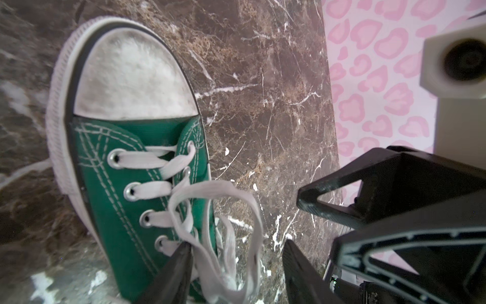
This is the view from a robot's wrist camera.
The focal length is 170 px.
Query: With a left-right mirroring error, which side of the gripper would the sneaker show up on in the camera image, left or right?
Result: Right.
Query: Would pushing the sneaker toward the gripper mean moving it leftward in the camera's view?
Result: No.
